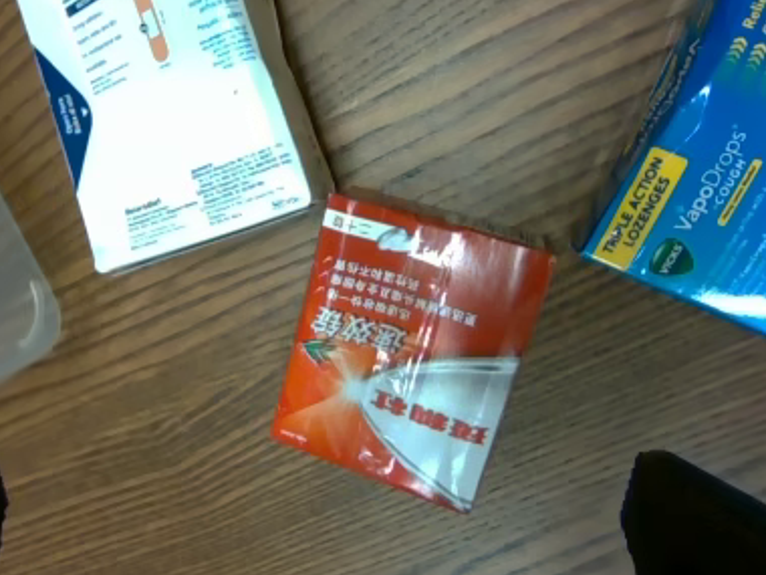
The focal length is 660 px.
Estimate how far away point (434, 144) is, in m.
0.224
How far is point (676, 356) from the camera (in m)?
0.211
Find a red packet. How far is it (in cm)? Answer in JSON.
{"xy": [424, 293], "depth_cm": 20.0}
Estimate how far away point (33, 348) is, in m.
0.253
